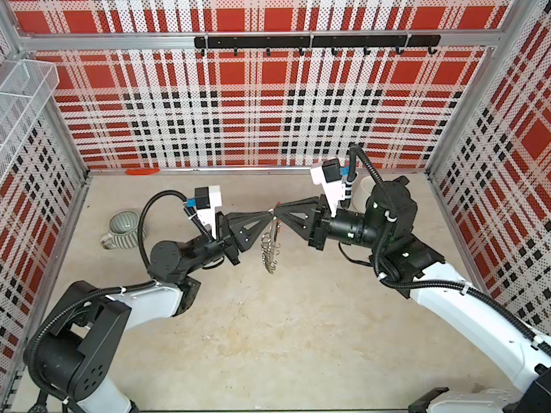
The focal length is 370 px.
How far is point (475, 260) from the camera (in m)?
1.07
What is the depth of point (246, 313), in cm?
92.3
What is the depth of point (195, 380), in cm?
82.5
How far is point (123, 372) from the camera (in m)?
0.83
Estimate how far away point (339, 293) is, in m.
0.96
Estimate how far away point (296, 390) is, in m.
0.81
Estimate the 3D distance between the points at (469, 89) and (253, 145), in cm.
64.9
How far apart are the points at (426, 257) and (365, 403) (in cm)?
41.6
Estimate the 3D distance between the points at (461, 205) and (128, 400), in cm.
105.2
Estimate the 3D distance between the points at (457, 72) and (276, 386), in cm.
94.4
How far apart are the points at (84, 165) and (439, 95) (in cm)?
114.5
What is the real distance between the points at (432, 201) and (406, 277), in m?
0.71
